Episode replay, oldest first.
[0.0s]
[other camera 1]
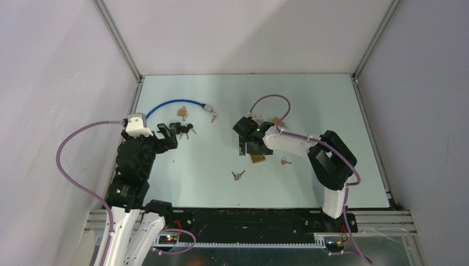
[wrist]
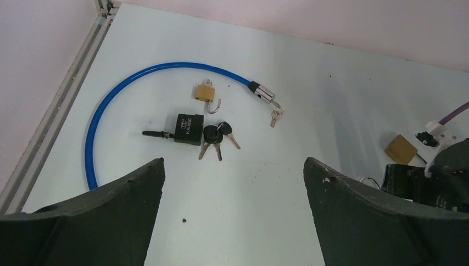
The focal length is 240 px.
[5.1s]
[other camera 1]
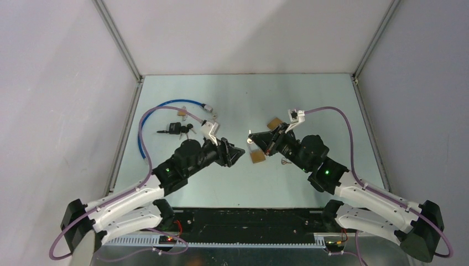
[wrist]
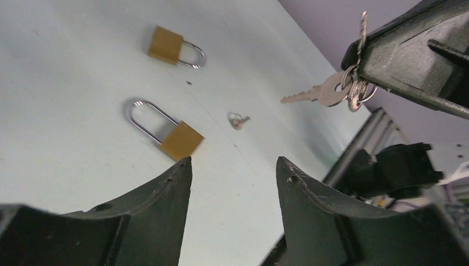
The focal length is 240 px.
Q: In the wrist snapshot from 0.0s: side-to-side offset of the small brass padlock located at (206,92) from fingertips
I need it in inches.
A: 2.3 left
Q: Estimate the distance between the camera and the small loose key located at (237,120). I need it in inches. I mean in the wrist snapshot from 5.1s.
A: 16.9
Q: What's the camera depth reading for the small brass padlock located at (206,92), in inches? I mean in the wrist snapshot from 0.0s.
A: 19.4
